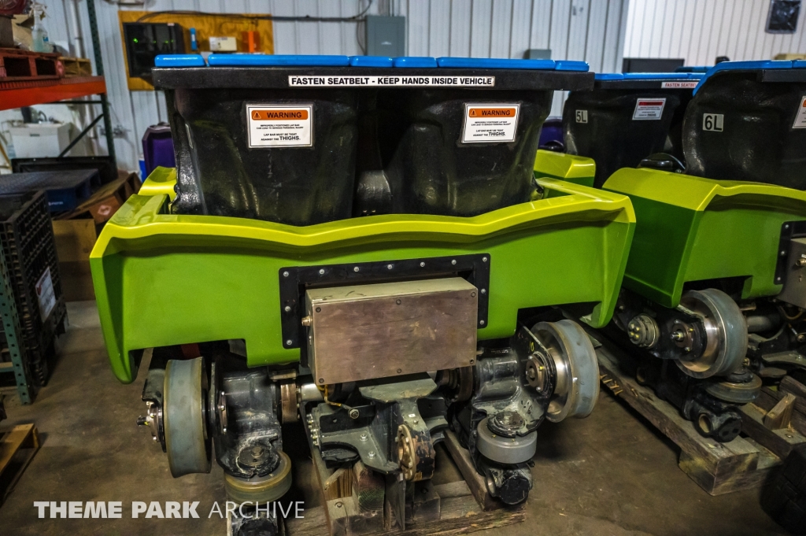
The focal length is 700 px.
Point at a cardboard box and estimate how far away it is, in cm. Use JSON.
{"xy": [106, 200], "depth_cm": 348.7}
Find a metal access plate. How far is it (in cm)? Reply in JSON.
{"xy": [391, 329], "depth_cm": 165.4}
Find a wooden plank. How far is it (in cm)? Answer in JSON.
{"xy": [683, 434], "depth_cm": 224.6}
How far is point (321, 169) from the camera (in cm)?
165.6
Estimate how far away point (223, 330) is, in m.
1.66
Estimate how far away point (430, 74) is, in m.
1.61
